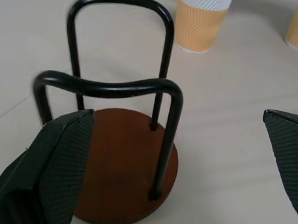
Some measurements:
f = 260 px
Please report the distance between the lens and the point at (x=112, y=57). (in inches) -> I'd estimate 12.8 inches.
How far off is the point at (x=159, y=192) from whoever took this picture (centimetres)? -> Roughly 18.4 centimetres from the viewpoint.
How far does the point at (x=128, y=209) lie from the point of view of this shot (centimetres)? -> Looks like 18.3 centimetres.
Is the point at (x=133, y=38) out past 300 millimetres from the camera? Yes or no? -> yes
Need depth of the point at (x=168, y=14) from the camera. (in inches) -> I'd say 5.9 inches.
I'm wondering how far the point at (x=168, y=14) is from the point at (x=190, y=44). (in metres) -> It's about 0.193 metres.
